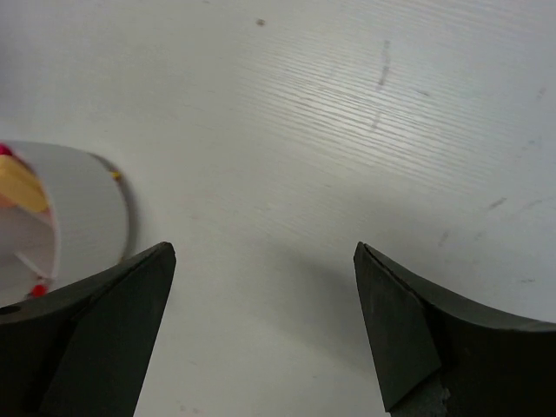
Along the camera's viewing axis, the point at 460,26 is 24 cm out.
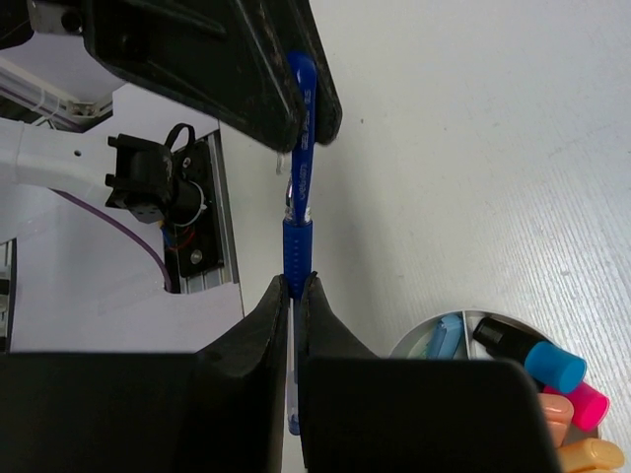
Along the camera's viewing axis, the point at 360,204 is 45 cm out.
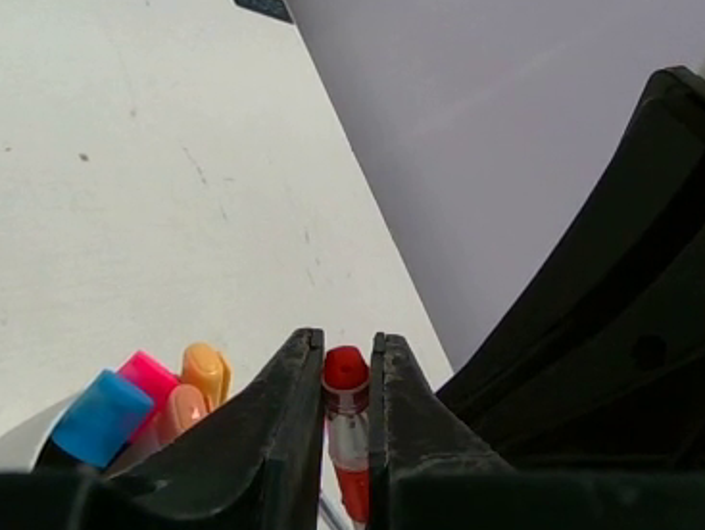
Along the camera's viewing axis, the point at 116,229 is 50 cm out.
